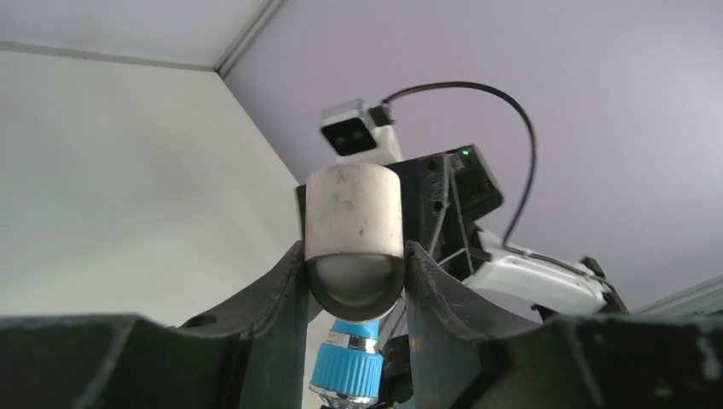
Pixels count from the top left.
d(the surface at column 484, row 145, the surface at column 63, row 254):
73.2 centimeters.
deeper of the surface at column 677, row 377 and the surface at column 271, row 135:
The surface at column 271, row 135.
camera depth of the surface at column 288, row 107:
92.3 centimeters.
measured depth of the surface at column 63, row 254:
43.4 centimeters.
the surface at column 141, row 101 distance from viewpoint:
66.6 centimeters.
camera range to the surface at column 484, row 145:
78.0 centimeters.
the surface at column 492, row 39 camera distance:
72.5 centimeters.
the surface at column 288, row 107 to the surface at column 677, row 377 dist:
95.4 centimeters.
